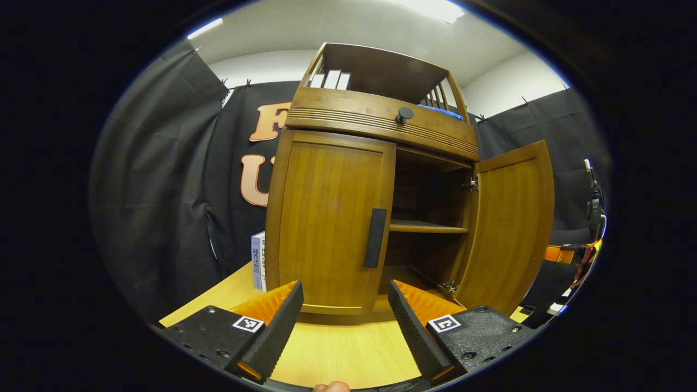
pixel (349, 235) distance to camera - 14.1 in
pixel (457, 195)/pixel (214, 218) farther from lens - Pixel (214, 218)
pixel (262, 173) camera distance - 33.4 in
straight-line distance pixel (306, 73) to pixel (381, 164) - 15.6 in
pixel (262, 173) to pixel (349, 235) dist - 28.1 in
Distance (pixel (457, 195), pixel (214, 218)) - 46.3 in
